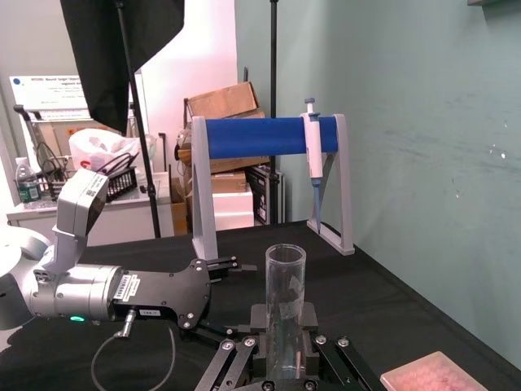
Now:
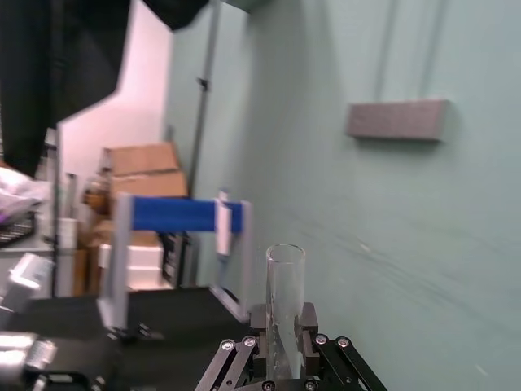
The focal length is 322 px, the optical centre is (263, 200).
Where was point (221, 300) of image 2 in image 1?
[320, 233]
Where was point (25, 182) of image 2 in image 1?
[121, 140]
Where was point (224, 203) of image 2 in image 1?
[312, 115]
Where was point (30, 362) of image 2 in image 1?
[116, 295]
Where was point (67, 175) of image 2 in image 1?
[157, 134]
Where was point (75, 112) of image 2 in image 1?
[146, 57]
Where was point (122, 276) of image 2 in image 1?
[208, 209]
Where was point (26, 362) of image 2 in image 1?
[111, 295]
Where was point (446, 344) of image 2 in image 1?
out of view
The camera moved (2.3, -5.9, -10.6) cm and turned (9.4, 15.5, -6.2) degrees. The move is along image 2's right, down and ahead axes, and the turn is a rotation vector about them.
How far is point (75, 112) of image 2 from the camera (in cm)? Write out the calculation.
In image 1: (146, 57)
Lens distortion: small
Corrected for the turn = (146, 57) rotated by (-9.4, -15.5, 6.2) degrees = (62, 84)
Parallax in y = 84 - 112 = -28 px
Pixels from centre = 84 - 200 = -116 px
Depth = (focal length * move down - pixels from centre * move ahead) / parallax = (322 * (-5.9) - (-116) * (-10.6)) / (-28) = (-1899.8 - 1229.6) / (-28) = -3129.4 / (-28) = 111.8 cm
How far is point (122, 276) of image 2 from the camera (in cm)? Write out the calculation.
In image 1: (208, 209)
Lens distortion: small
Corrected for the turn = (208, 209) rotated by (-9.4, -15.5, 6.2) degrees = (106, 254)
Parallax in y = 254 - 276 = -22 px
Pixels from centre = 254 - 200 = 54 px
Depth = (focal length * move down - pixels from centre * move ahead) / parallax = (322 * (-5.9) - 54 * (-10.6)) / (-22) = (-1899.8 - (-572.4)) / (-22) = -1327.4 / (-22) = 60.3 cm
